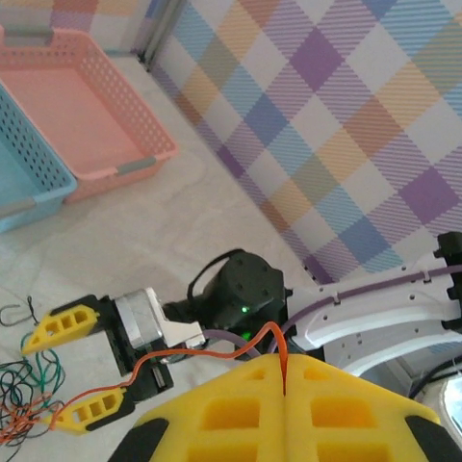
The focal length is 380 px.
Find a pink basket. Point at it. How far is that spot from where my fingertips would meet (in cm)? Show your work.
Where the fingertips would meet: at (284, 375), depth ≈ 9.3 cm
Pink basket: at (95, 120), depth ≈ 70.4 cm
Ahead = object depth - fingertip depth = 70.4 - 9.3 = 61.1 cm
Right of the fingertips ≈ -34.9 cm
Down from the fingertips ≈ -24.5 cm
Straight-line distance = √(ahead² + right² + down²) = √(61.1² + (-34.9)² + (-24.5)²) = 74.5 cm
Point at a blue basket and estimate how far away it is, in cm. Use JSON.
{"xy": [24, 180], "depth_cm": 56.2}
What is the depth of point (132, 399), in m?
0.316
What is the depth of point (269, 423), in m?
0.063
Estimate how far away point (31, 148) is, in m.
0.543
